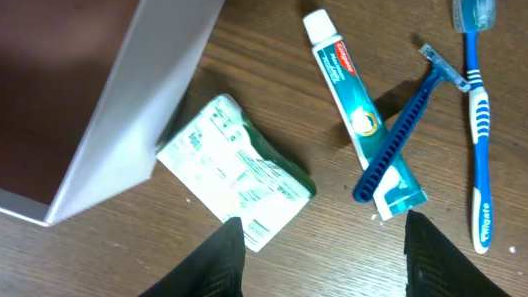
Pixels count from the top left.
Q1. If the photo were mistakenly rotated 180 degrees and then flipped top-to-bottom, which side of centre would the toothpaste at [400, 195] be on, left or right?
A1. left

Q2. If this photo were printed on thin paper and viewed from the front, which side would the toothpaste be on, left or right?
A2. right

